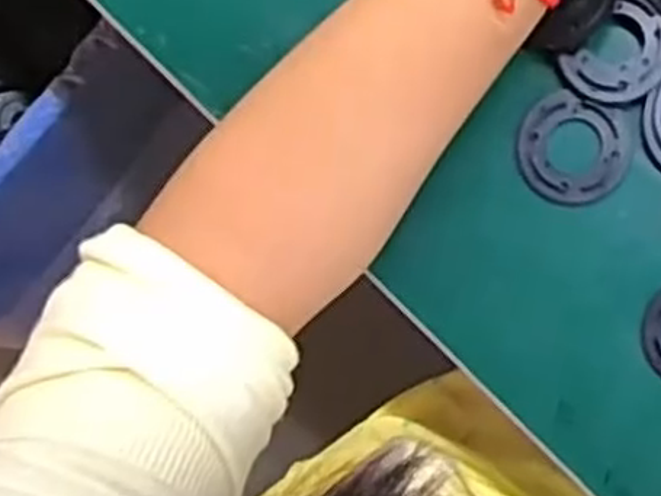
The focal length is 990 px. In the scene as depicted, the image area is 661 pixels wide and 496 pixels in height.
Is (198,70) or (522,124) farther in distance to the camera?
(198,70)

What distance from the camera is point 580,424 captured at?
38.7 cm

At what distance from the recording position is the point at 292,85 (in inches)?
14.06

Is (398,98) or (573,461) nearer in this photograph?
(398,98)

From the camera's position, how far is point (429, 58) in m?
0.339

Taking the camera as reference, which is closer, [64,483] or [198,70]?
[64,483]

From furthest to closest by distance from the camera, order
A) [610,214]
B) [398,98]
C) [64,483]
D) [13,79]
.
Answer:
[13,79], [610,214], [398,98], [64,483]

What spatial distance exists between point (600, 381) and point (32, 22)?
0.665 metres

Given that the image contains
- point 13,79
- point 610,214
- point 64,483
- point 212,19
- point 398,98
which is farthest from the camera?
point 13,79

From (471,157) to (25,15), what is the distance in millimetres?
610

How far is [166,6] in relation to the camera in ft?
1.415

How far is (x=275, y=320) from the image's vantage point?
384 mm

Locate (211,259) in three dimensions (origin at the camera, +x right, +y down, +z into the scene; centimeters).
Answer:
(-4.2, 0.5, 36.0)

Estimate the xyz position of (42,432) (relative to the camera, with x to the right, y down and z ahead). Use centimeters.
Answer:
(-8.9, 5.8, 32.1)

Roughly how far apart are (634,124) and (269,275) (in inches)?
5.98

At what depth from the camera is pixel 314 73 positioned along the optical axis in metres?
0.349

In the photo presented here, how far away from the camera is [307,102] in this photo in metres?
0.348

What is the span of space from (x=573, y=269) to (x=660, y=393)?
60 mm

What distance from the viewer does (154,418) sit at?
33.2 centimetres

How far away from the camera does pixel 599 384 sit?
0.384 m

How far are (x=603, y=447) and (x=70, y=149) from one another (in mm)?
521

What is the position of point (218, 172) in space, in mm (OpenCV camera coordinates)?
(-39, -27, 366)

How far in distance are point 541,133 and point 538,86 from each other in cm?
1.8
